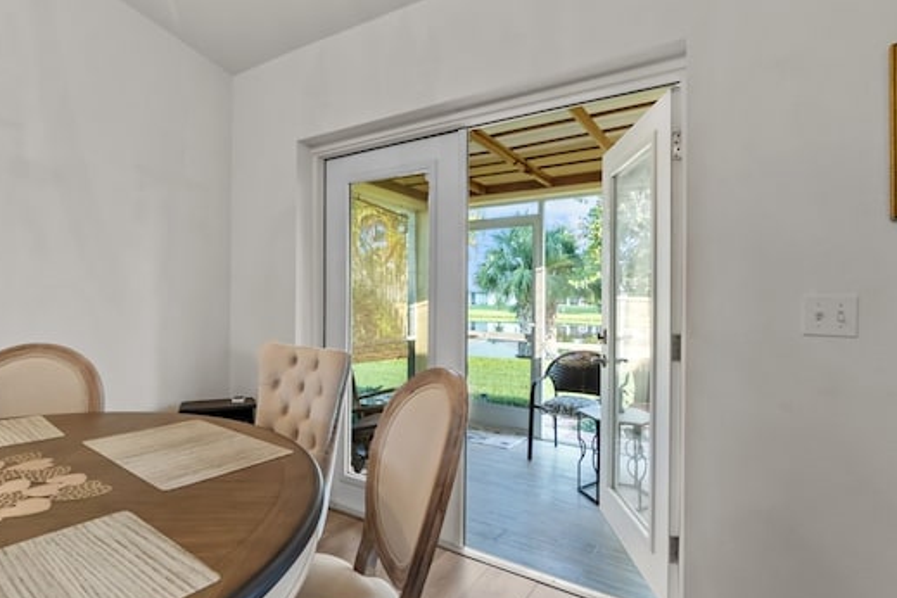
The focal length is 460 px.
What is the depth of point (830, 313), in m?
1.38
